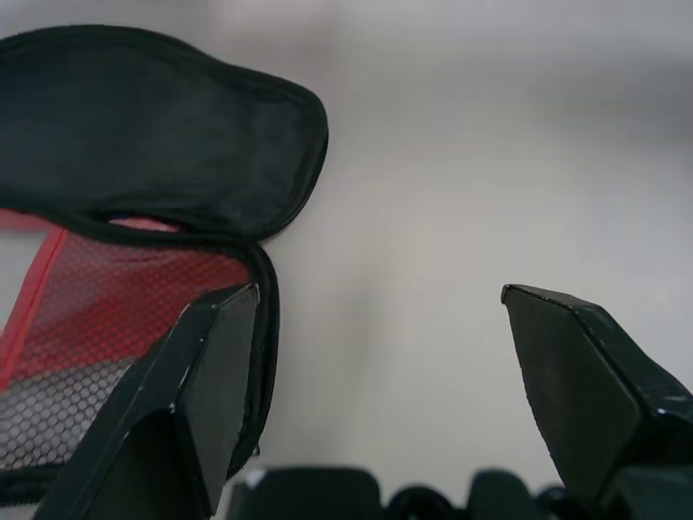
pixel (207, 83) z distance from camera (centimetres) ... 27.0
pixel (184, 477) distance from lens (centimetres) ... 6.2
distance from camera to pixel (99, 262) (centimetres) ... 20.2
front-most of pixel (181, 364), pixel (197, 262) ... pixel (181, 364)
